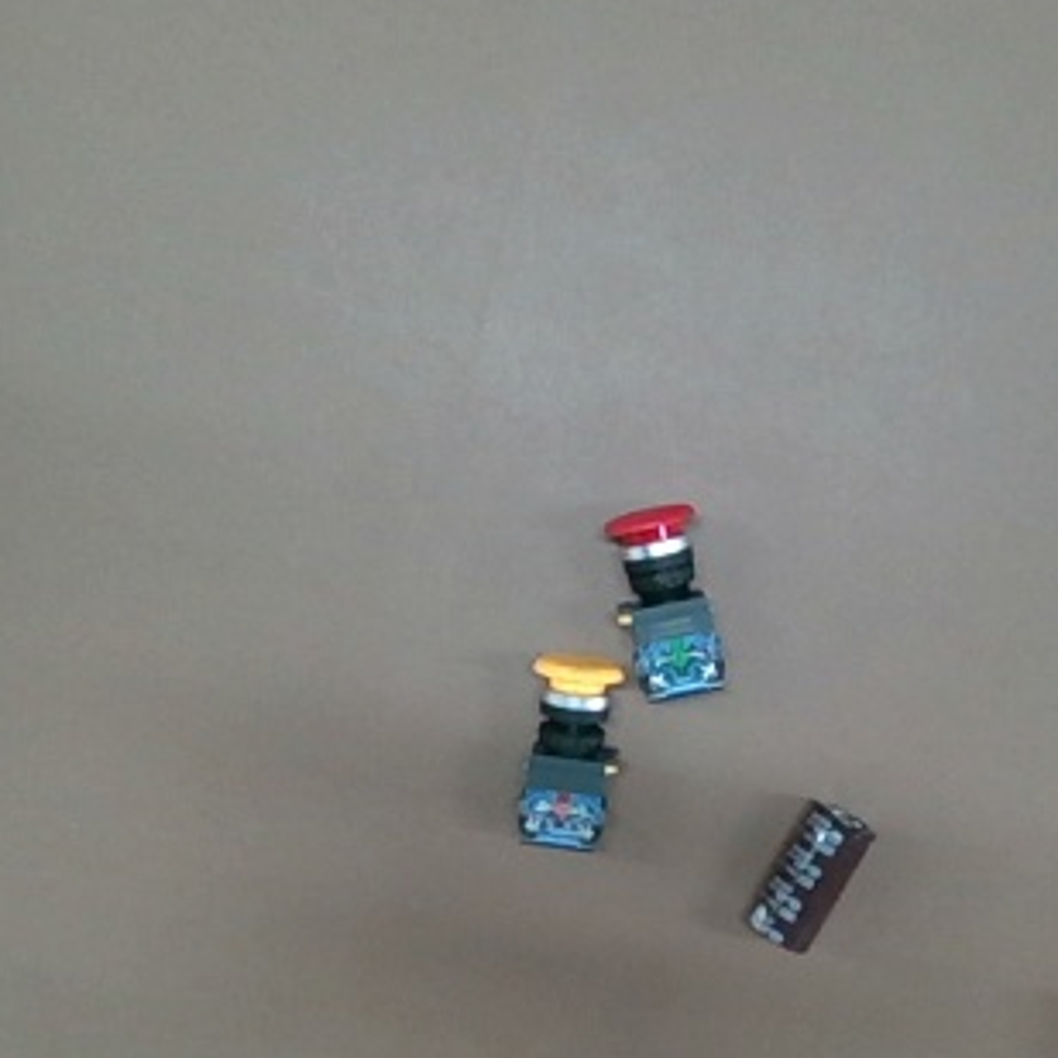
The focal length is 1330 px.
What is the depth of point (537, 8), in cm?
54.8
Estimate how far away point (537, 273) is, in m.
0.56
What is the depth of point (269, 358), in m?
0.57
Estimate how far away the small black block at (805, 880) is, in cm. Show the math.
True size ≈ 6.3 cm
Opposite edges: (770, 942), (844, 815)
Apparent size = √((844 - 770)² + (942 - 815)²) = 147 px
Distance from the camera = focal length × true size / apparent size = 1330 × 6.3 / 147 = 57.0 cm
